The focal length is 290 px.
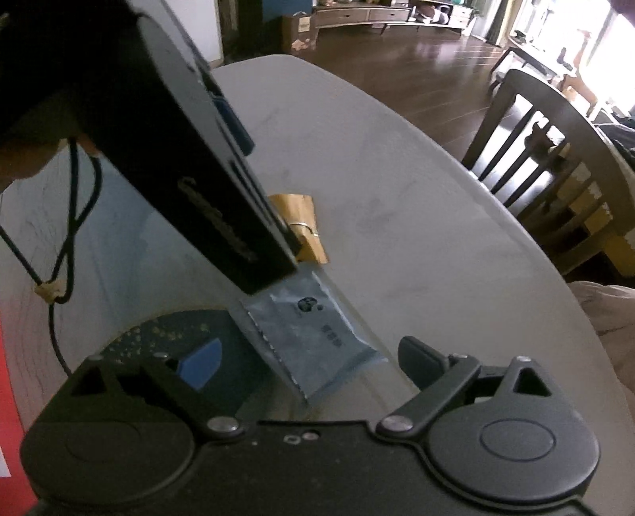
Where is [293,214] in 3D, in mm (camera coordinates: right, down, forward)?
(-12, -37, 201)

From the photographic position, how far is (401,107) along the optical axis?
5.075 feet

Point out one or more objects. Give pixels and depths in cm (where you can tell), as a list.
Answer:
- grey-blue snack sachet (314, 330): 17.8 cm
- dark round mat (159, 334): 18.2 cm
- thin black cord (71, 226)

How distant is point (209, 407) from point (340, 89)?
370 mm

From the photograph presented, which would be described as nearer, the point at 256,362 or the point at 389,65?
the point at 256,362

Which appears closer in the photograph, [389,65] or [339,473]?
[339,473]

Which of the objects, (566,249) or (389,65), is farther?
(389,65)

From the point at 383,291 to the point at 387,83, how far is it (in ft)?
6.543

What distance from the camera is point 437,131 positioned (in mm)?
1475

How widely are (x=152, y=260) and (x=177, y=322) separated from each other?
0.193 feet

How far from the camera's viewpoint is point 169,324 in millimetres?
186

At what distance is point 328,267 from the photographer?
0.704 ft

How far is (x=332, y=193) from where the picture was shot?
0.244 metres

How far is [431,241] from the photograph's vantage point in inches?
9.08

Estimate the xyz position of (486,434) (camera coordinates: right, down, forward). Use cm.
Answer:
(3.7, 3.5, 4.8)

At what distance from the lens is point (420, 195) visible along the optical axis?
0.823 ft

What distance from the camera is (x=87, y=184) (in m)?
0.240

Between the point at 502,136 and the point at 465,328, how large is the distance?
6.803 ft
